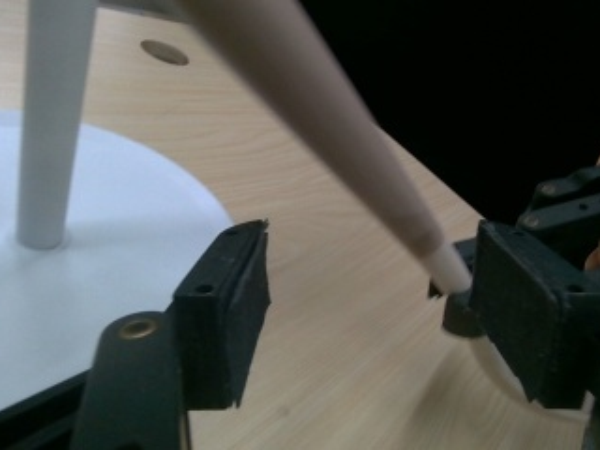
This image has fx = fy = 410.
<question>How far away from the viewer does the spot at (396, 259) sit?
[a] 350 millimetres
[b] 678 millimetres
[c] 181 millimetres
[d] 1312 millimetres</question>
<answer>a</answer>
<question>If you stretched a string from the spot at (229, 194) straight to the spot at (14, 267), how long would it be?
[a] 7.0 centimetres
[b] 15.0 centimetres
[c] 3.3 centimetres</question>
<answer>b</answer>
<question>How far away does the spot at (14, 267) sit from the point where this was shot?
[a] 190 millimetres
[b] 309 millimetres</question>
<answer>a</answer>
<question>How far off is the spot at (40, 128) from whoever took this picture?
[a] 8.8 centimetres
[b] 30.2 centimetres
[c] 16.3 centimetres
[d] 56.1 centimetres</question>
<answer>c</answer>
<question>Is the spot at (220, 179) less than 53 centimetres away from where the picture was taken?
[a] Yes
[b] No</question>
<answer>a</answer>
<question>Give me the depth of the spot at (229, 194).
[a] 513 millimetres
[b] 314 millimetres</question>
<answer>b</answer>
